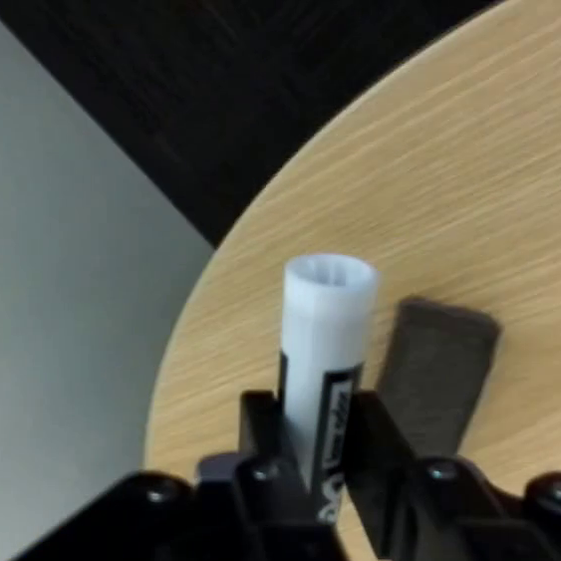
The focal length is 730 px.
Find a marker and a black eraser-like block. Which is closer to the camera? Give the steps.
Marker: at (332, 280), depth ~ 15.1 cm
Black eraser-like block: at (442, 345), depth ~ 36.4 cm
Comparison: 15.1 < 36.4
Closer: marker
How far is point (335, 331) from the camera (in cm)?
14.4
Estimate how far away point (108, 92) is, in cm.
115.9
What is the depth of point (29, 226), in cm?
84.4
